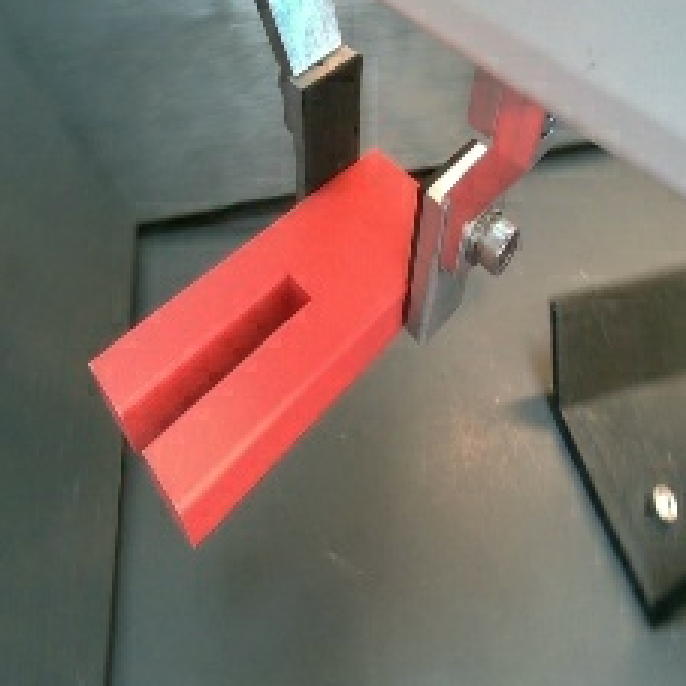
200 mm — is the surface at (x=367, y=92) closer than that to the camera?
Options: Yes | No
No
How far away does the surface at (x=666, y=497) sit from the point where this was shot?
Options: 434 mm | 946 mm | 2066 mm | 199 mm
199 mm
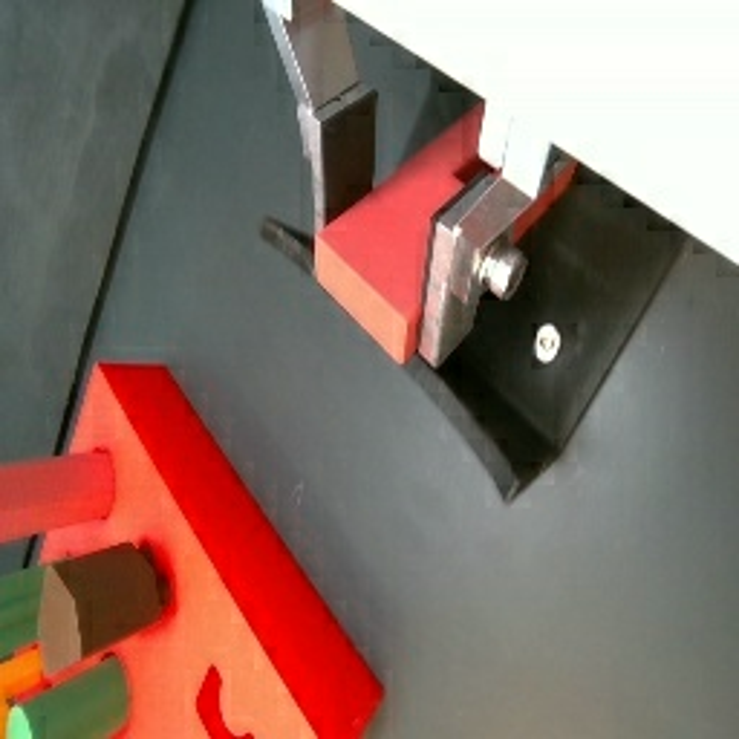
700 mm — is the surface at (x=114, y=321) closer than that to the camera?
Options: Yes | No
Yes
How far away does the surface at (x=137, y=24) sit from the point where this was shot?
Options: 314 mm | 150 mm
314 mm
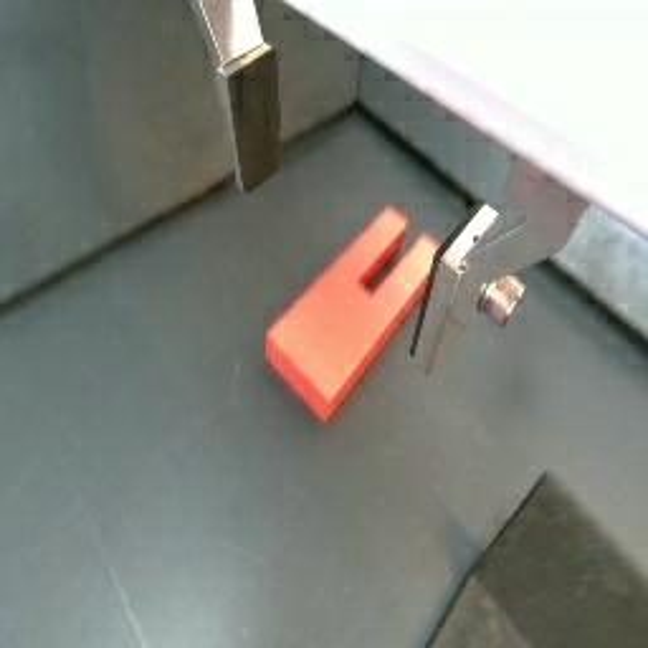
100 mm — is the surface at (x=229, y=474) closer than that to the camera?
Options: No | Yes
No
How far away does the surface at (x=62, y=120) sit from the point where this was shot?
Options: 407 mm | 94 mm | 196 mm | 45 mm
196 mm
